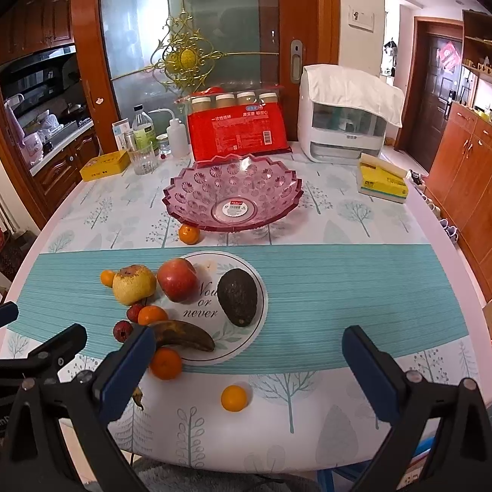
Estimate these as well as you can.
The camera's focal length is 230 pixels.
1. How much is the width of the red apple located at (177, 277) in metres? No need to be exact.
0.06 meters
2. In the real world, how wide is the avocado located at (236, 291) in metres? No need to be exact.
0.05 meters
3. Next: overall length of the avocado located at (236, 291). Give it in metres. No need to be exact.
0.08 meters
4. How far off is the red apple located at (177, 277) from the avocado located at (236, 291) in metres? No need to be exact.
0.09 meters
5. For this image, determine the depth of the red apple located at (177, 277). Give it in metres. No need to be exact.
0.32 meters
